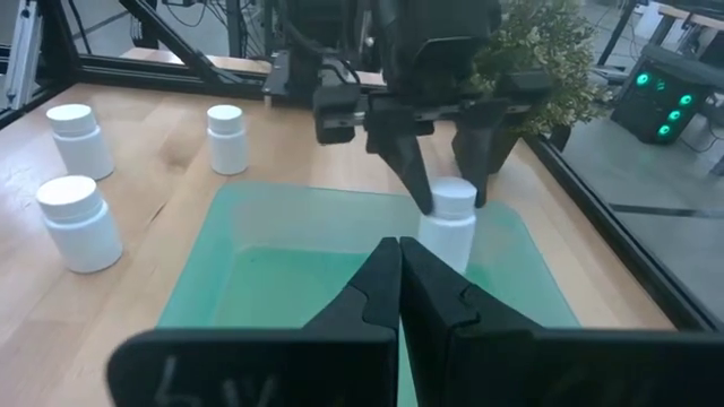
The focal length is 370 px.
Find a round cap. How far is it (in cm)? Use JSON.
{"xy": [454, 191], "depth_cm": 25.8}
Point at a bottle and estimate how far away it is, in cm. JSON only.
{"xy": [74, 207], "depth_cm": 26.1}
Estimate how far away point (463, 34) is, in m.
0.233
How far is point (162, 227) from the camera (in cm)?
34.4
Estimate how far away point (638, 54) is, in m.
3.488
